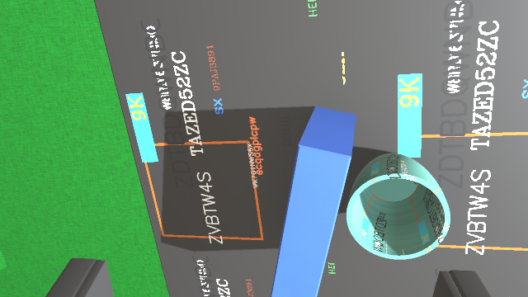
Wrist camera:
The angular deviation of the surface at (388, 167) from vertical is 3 degrees.
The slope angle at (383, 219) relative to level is 78 degrees.
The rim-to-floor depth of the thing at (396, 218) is 4 centimetres.
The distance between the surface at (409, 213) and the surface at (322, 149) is 9 centimetres.
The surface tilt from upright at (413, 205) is 16 degrees.
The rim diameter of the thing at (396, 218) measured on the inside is 4 centimetres.
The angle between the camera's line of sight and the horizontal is 64 degrees.
